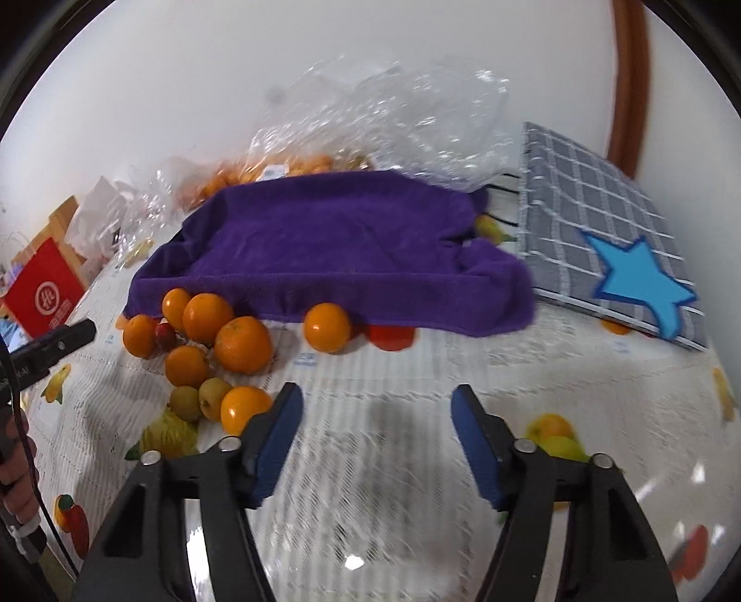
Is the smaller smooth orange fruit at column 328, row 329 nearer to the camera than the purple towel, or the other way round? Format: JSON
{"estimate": "smaller smooth orange fruit"}
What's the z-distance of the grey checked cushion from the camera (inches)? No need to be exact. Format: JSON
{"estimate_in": 11}
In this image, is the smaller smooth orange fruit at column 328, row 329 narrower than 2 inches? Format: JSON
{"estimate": true}
